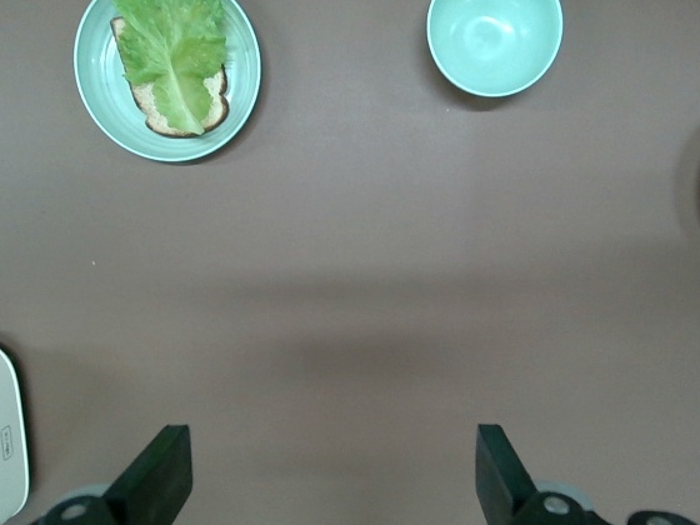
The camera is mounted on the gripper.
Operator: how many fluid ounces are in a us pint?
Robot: 16 fluid ounces
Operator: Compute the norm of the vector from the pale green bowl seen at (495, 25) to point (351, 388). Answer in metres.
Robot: About 0.442 m.
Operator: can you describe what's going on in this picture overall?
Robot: it's a view looking down at a plain grey-brown surface, with a plate holding a slice of bread topped with lettuce and an empty turquoise bowl near the top. two dark gripper fingers poke in at the bottom, and part of a white rounded object shows at the left edge.
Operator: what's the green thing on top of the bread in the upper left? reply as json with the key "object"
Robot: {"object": "lettuce leaf"}
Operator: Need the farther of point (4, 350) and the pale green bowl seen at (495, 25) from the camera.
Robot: Point (4, 350), it's more distant.
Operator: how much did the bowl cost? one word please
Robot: unknown
